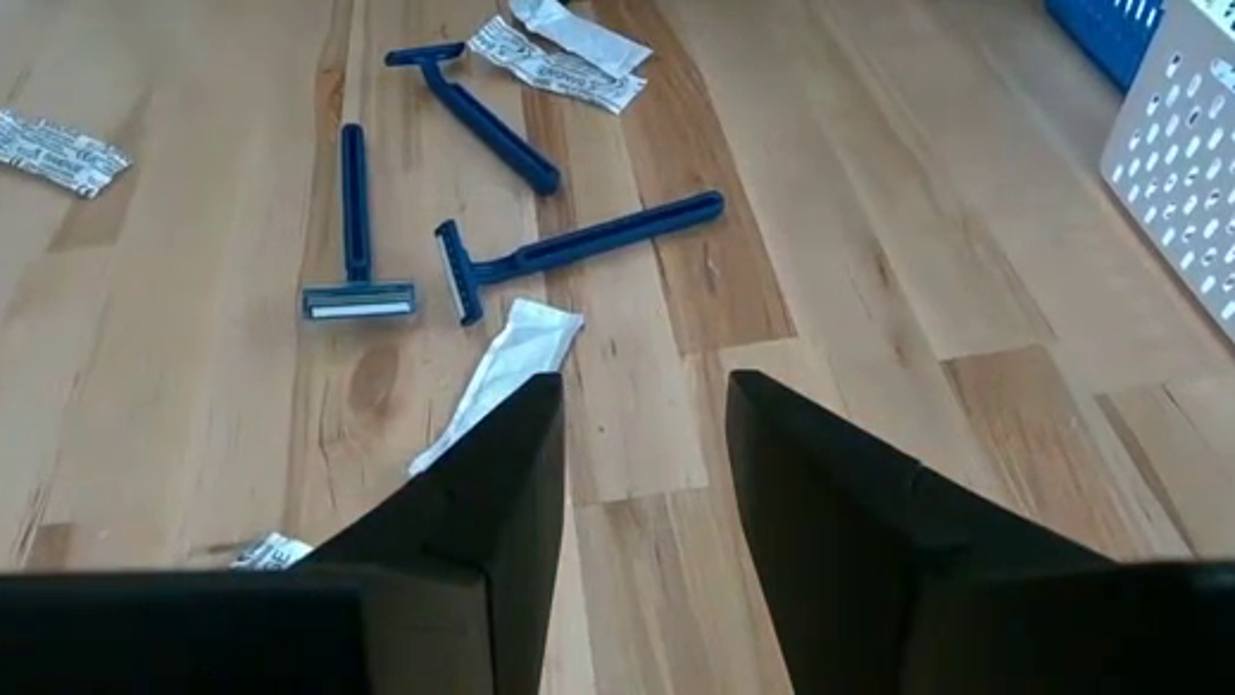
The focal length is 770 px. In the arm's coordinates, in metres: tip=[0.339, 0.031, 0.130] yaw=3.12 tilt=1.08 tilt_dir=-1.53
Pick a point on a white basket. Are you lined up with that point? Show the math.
White basket: pixel (1217, 158)
Spot straight below the gripper: (677, 663)
Gap right in the picture ≈ 0.186 m
Gap up in the picture ≈ 0.133 m
Picture right, in the arm's axes = (cos(yaw), sin(yaw)) = (cos(3.12), sin(3.12)) = (-1.000, 0.022)
Picture up, in the arm's axes = (-sin(yaw), cos(yaw)) = (-0.022, -1.000)
Move = gap right × picture right + gap up × picture up = 0.186 × (-1.000, 0.022) + 0.133 × (-0.022, -1.000) = (-0.189, -0.129) m
New position = tip + move = (0.339, 0.031) + (-0.189, -0.129) = (0.150, -0.098) m
Length of the move = √((-0.189)² + (-0.129)²) = 0.229 m
Lined up (within 0.02 m)? 0.229 ≥ 0.02, so no
